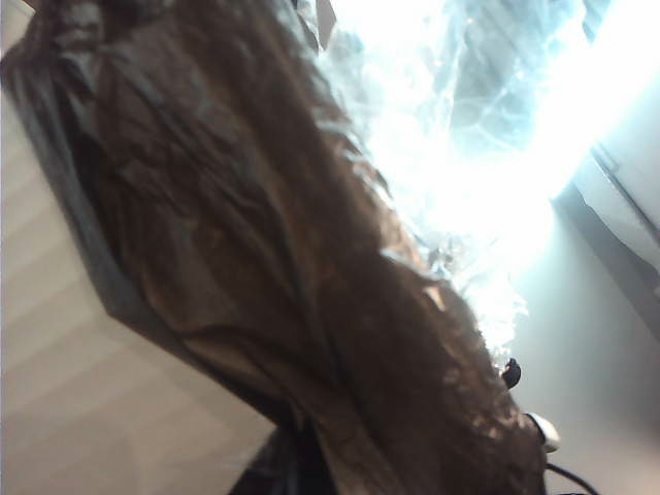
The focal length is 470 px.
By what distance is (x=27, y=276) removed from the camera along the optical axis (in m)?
0.108

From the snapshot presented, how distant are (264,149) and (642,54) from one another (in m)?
3.358

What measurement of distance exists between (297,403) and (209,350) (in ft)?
0.067

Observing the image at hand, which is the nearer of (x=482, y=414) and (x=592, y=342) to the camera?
(x=482, y=414)

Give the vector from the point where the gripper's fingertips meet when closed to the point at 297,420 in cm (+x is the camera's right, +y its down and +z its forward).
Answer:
(0.1, -0.4, -0.2)

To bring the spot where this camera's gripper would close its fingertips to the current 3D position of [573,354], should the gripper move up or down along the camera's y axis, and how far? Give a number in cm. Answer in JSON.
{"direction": "down", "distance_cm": 98.8}

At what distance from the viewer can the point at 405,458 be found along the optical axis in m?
0.092

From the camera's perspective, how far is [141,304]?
3.75 inches

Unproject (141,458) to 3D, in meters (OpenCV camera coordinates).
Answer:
(-0.046, 0.049, 0.109)

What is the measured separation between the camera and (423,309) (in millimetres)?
84

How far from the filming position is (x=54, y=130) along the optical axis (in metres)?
0.102

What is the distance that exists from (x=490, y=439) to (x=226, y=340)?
0.055 metres

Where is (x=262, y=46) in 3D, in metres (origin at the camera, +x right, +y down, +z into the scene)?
(-0.014, -0.037, 0.086)

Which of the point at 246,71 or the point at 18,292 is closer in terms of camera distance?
the point at 246,71

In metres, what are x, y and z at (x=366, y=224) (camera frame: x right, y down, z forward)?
(0.005, -0.004, 0.084)

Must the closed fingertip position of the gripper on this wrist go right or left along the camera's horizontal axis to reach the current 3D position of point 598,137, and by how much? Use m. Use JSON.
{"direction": "right", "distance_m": 2.061}

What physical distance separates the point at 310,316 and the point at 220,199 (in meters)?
0.028

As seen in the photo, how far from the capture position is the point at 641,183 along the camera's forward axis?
140.14 inches

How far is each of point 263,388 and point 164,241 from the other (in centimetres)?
3.5

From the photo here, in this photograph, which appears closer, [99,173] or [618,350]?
[99,173]

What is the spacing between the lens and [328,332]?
0.087 m

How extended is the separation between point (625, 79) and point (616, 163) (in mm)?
908

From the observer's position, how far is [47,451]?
113 mm

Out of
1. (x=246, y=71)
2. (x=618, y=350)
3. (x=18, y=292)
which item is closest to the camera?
(x=246, y=71)

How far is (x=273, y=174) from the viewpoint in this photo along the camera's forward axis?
0.086 m

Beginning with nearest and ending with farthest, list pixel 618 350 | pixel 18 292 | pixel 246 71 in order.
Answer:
1. pixel 246 71
2. pixel 18 292
3. pixel 618 350

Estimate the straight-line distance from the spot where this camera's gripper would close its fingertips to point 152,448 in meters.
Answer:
0.037
